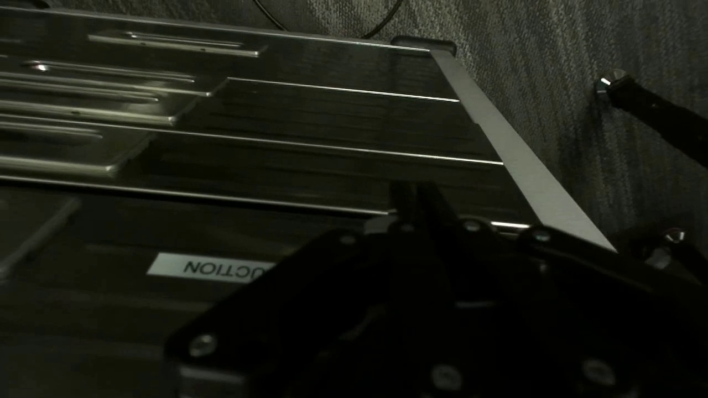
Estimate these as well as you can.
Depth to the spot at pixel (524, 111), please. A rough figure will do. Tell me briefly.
98 centimetres from the camera.

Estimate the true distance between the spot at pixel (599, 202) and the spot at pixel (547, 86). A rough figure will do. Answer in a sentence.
I'd say 37 centimetres.

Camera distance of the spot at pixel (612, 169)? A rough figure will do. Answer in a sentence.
It's about 105 centimetres away.

